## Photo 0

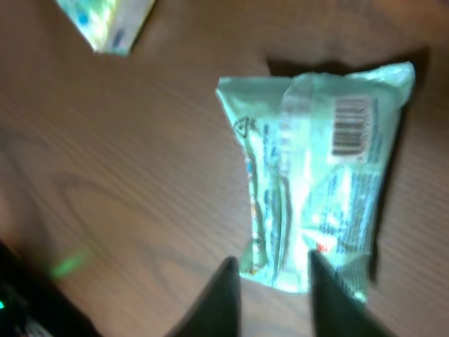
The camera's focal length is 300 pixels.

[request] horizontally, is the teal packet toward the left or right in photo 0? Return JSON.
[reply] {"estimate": "right"}
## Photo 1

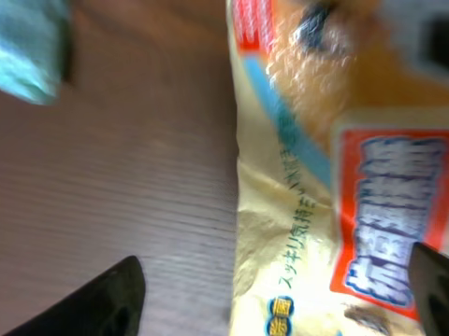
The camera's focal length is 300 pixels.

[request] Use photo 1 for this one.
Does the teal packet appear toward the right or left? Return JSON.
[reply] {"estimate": "left"}
